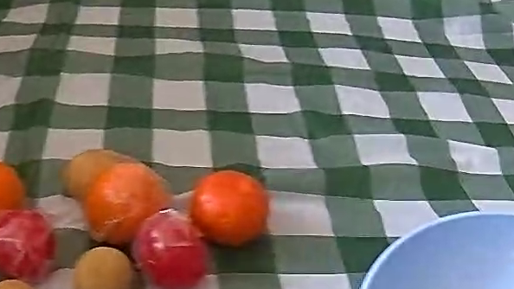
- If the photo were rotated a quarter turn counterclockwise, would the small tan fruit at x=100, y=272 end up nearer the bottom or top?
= bottom
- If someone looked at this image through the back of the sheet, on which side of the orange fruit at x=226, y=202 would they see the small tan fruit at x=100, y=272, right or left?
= right
